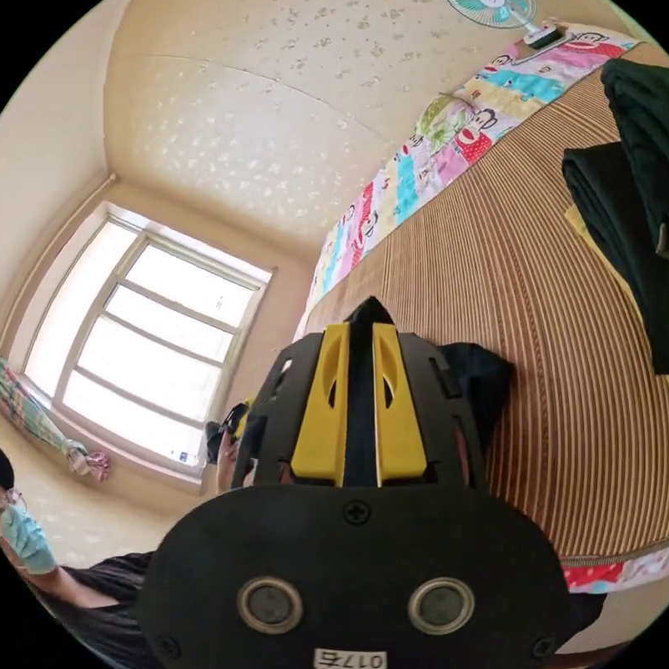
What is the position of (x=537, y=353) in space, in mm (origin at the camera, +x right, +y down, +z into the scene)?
(218, 21, 191)

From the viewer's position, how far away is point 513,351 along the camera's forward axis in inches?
8.67

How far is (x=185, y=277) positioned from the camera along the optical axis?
1.56 meters

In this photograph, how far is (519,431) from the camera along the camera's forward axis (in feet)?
0.59

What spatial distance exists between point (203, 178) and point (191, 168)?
0.12 metres

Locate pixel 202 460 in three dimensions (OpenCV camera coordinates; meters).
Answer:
(-0.841, 0.781, 1.213)

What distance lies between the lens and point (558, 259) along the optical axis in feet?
0.63

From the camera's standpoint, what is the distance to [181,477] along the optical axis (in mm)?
1091

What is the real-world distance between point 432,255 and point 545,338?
300mm

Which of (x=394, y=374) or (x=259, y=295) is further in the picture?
(x=259, y=295)

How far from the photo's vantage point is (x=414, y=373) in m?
0.09

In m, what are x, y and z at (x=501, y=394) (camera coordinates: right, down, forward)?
(0.183, 0.067, 0.210)

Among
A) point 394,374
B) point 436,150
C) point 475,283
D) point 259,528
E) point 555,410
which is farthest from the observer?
point 436,150

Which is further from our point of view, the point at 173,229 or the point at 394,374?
the point at 173,229

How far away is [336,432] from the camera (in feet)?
0.23

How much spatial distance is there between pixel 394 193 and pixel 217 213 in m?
1.40

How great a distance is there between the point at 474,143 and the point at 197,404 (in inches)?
72.30

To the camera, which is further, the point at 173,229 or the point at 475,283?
the point at 173,229

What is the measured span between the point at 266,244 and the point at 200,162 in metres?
0.79

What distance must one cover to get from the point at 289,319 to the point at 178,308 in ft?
2.73

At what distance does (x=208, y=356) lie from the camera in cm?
148.2

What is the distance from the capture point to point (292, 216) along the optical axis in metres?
1.45

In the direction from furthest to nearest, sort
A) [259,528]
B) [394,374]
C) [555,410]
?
[555,410] → [394,374] → [259,528]
